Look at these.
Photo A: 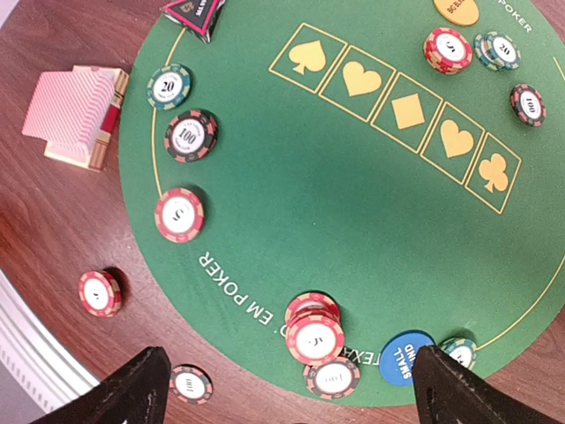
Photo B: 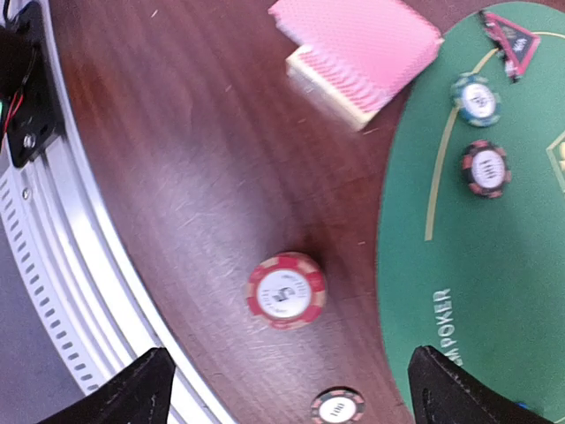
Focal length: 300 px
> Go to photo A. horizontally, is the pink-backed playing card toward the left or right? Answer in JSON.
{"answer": "left"}
